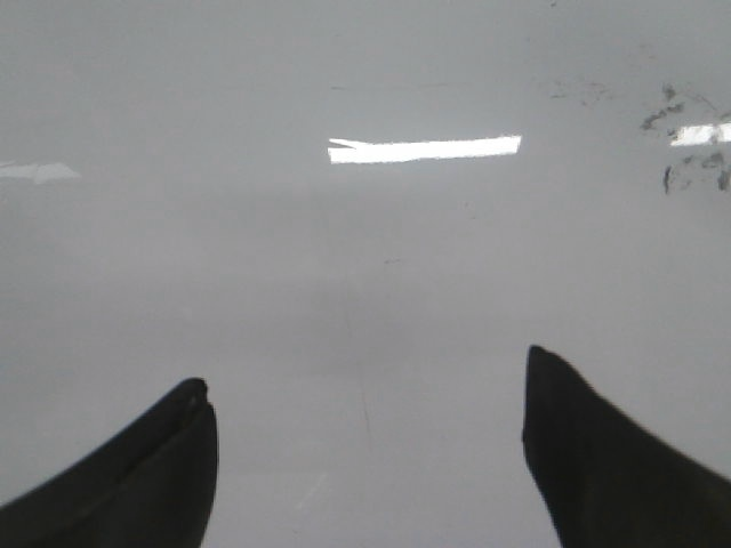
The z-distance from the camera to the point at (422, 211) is 323 mm.
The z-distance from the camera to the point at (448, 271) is 328 mm.
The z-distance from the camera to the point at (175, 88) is 317 mm.
